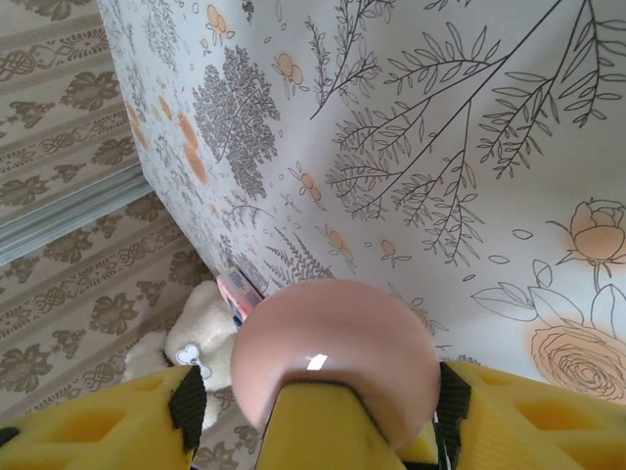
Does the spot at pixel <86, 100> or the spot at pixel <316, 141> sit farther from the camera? the spot at pixel <86, 100>
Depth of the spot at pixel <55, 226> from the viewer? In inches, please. 24.0 inches
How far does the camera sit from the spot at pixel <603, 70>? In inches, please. 3.2 inches
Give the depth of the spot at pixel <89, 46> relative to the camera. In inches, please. 16.4 inches
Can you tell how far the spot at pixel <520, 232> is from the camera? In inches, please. 4.7 inches
